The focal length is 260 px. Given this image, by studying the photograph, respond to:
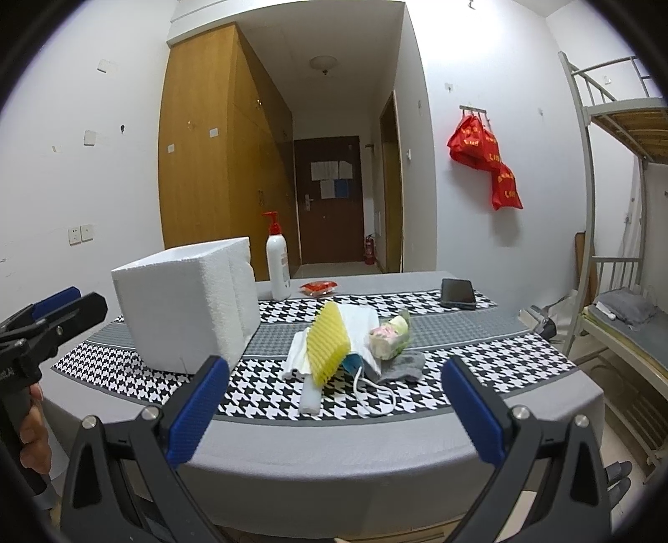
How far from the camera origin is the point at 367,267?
3.77 m

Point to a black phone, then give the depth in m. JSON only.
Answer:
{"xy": [458, 293], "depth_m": 0.515}

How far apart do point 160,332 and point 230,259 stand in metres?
0.14

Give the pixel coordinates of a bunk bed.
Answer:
(589, 202)

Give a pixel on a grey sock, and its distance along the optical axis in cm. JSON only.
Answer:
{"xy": [403, 366], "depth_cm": 29.5}

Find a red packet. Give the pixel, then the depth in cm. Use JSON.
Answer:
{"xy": [318, 287], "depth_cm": 58.6}

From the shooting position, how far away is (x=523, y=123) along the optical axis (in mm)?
1142

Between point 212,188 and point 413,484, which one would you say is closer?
point 413,484

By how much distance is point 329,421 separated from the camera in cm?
23.5

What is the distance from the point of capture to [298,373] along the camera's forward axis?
1.047 ft

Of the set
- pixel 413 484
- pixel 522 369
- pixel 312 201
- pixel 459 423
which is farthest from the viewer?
pixel 312 201

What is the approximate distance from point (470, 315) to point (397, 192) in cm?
260.7

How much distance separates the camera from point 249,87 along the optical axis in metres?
1.60

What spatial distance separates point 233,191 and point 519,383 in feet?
5.76

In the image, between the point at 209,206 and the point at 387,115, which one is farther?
the point at 387,115

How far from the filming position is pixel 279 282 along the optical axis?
56.7 cm

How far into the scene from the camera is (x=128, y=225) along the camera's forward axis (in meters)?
1.17

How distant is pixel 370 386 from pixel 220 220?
1569mm

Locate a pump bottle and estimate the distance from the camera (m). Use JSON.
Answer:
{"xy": [278, 261], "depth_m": 0.553}

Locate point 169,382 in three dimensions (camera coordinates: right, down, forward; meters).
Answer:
(-0.233, 0.138, 0.288)

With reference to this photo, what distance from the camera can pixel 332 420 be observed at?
0.24 m

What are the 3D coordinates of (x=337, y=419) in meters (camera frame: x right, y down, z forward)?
(0.004, 0.139, 0.237)

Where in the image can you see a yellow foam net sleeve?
[328,345]
